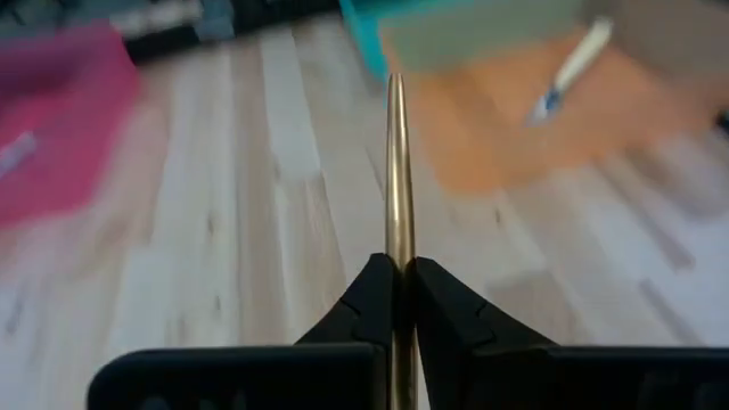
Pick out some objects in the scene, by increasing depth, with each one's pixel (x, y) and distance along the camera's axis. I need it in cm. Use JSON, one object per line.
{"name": "orange sheet", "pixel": [468, 120], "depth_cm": 34.4}
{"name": "white and blue brush", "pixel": [599, 34], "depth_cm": 36.6}
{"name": "pink sheet", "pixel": [72, 89], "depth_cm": 48.5}

